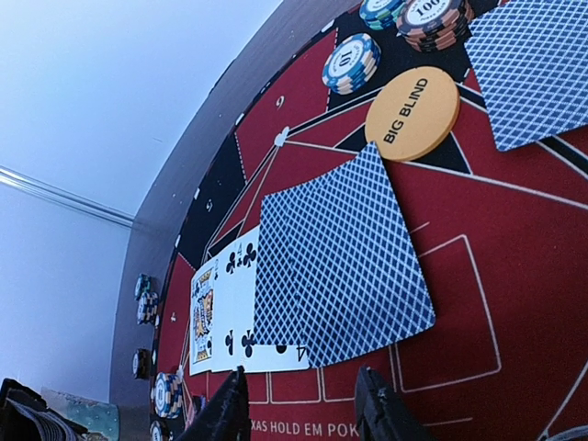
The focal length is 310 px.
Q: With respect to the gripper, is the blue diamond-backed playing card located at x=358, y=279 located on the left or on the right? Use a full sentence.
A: The lateral correction needed for the blue diamond-backed playing card located at x=358, y=279 is to the right.
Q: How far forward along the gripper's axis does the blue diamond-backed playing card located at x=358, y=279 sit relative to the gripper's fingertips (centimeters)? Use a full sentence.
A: The remaining forward travel before the fingers are even with the blue diamond-backed playing card located at x=358, y=279 is 3.5 centimeters.
